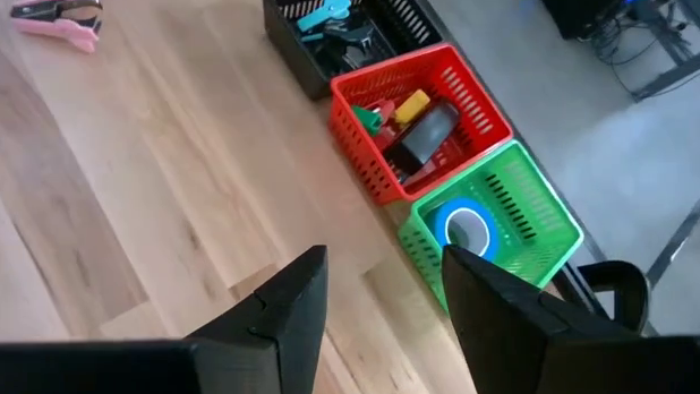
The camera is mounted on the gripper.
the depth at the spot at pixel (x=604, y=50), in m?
2.283 m

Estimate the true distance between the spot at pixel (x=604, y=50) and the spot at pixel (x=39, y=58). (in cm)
284.9 cm

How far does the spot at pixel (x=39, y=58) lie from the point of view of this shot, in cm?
26.2 cm

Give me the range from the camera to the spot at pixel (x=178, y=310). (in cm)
24.2 cm

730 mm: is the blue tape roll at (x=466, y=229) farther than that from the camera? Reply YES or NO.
NO

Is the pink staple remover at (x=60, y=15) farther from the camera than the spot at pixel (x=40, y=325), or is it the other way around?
The pink staple remover at (x=60, y=15)

